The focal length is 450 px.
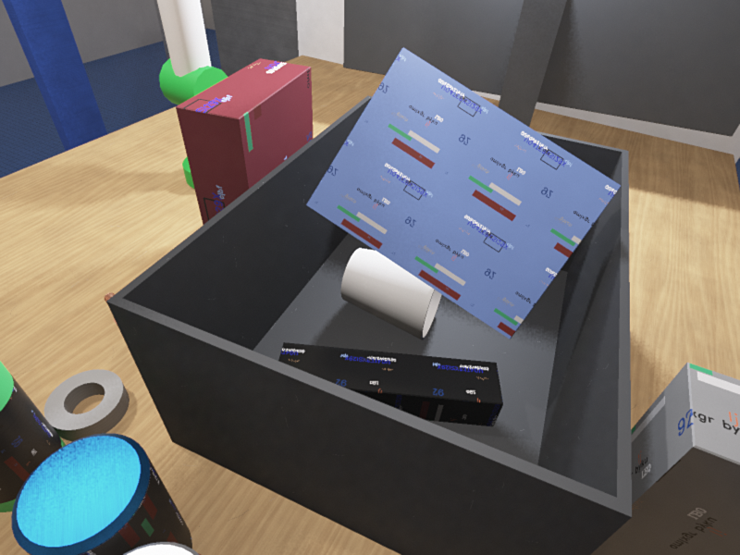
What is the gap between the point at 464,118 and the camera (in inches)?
14.26

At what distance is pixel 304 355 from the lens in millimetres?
415

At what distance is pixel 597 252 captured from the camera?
431 mm

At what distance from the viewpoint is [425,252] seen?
1.233 feet

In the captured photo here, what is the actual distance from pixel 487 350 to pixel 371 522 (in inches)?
8.83

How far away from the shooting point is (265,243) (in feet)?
1.39

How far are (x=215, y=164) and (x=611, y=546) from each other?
0.43 m

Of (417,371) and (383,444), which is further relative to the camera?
(417,371)

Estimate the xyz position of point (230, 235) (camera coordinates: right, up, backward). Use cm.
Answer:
(-11.2, 3.4, -36.6)

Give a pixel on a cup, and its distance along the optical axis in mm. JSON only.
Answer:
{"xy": [389, 292], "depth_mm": 447}

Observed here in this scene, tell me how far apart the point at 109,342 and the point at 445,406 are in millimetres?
343

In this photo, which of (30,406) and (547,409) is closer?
(30,406)

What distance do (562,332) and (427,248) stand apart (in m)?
0.20

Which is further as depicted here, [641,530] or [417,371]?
[417,371]

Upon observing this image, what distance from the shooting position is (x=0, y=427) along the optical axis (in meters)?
0.30

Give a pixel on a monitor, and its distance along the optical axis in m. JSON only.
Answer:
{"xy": [568, 54], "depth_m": 0.665}

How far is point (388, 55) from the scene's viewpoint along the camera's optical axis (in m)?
0.76

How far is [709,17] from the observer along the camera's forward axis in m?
0.59

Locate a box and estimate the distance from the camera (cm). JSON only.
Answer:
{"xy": [408, 381], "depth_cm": 40.0}

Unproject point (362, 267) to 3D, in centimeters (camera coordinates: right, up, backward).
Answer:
(-0.8, 1.0, -46.2)
